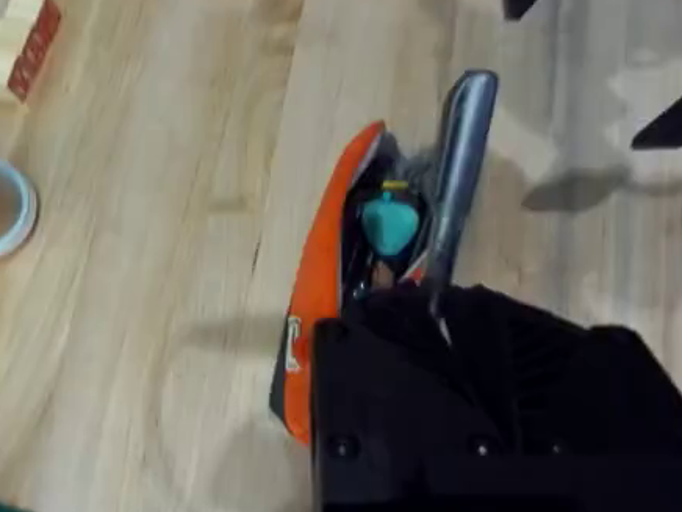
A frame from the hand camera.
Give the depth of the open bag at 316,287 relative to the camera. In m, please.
0.364 metres.
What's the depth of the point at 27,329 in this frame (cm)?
44.1 centimetres.
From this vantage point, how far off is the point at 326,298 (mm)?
356 millimetres.
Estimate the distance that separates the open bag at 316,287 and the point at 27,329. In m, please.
0.251 metres.
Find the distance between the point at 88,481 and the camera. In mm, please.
418 millimetres.
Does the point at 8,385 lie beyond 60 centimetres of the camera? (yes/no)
No.
